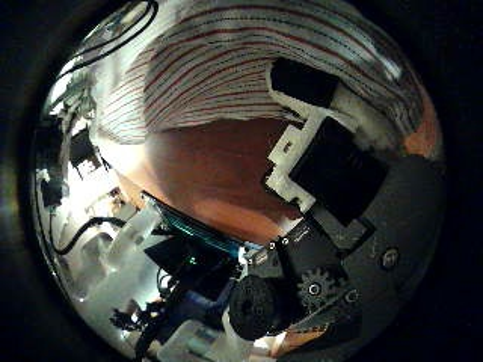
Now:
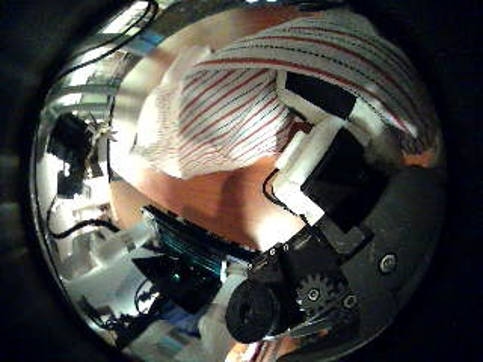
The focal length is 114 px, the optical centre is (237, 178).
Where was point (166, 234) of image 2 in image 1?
[172, 218]
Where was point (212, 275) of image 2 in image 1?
[228, 258]
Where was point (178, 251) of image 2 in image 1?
[189, 233]
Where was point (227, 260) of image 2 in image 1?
[245, 246]
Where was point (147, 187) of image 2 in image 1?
[132, 175]
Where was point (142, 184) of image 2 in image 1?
[127, 171]
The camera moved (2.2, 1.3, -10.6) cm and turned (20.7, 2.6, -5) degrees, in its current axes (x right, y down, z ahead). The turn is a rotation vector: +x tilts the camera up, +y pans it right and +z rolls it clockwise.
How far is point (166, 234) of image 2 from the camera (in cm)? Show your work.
Same point in image 1: (172, 218)
Lens distortion: too large to triangulate
Depth ≈ 39.7 cm
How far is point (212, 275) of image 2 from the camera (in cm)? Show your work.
Same point in image 1: (228, 258)
Lens distortion: too large to triangulate
Depth ≈ 34.4 cm
